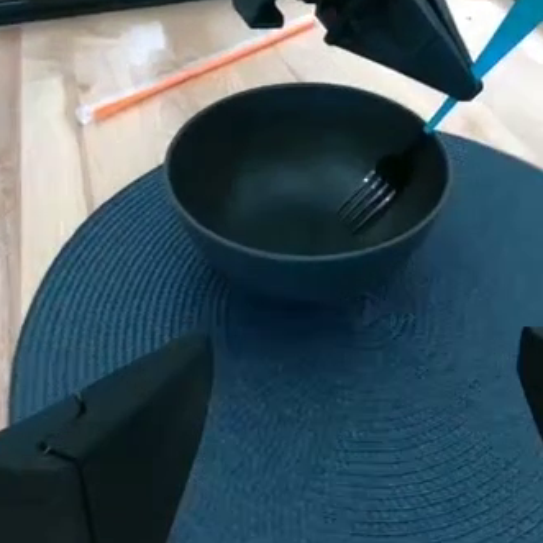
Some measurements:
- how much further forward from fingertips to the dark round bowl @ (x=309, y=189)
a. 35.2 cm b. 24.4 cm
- b.
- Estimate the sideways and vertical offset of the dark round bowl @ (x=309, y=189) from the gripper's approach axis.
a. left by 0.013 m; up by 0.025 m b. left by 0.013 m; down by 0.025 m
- b.
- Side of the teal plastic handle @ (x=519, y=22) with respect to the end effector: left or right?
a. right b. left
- a.
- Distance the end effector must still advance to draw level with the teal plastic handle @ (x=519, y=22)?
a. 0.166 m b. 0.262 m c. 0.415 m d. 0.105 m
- a.
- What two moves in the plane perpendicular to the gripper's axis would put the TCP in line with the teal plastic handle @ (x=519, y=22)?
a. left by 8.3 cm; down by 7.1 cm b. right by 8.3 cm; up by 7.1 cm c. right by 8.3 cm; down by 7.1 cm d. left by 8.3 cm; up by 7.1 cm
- b.
